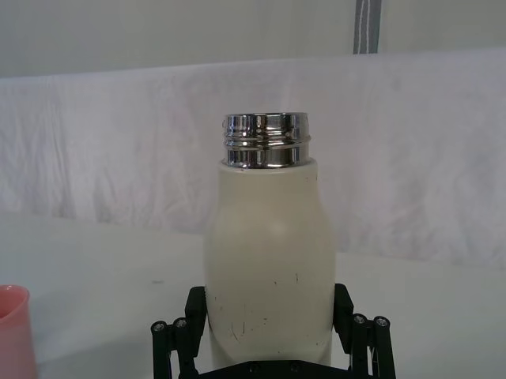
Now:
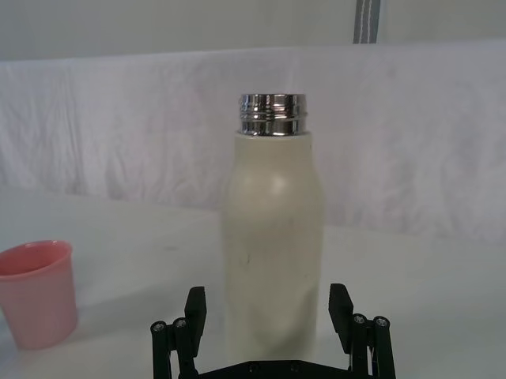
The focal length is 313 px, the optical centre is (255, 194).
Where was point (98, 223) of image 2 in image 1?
[81, 251]
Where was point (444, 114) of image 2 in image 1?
[455, 128]
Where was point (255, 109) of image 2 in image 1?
[244, 134]
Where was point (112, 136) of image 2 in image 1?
[100, 156]
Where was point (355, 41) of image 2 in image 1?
[354, 53]
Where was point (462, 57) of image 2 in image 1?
[472, 67]
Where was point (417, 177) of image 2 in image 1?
[426, 196]
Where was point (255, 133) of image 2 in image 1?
[244, 166]
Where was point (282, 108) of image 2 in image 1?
[278, 132]
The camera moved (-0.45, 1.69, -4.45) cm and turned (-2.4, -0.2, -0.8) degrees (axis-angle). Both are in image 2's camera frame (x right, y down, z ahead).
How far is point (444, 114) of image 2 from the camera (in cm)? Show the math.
Same point in image 1: (455, 128)
Lens distortion: small
With the camera's turn undone = (455, 128) rotated by (2.4, 0.2, 0.8) degrees = (459, 117)
Disparity in x = 459 - 444 = 15 px
Pixels from centre = 459 - 255 = 204 px
Depth = (focal length * move right - pixels from centre * move ahead) / disparity = (313 * (-0.45) - 204 * (-4.45)) / 15 = (-140.85 - (-907.8)) / 15 = 766.95 / 15 = 51.1 cm
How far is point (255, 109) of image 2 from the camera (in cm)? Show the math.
Same point in image 1: (244, 134)
Lens distortion: small
With the camera's turn undone = (244, 134) rotated by (2.4, 0.2, 0.8) degrees = (246, 120)
Disparity in y = 120 - 109 = 11 px
Pixels from centre = 120 - 194 = -74 px
Depth = (focal length * move down - pixels from centre * move ahead) / disparity = (313 * 1.69 - (-74) * (-4.45)) / 11 = (528.97 - 329.3) / 11 = 199.67 / 11 = 18.2 cm
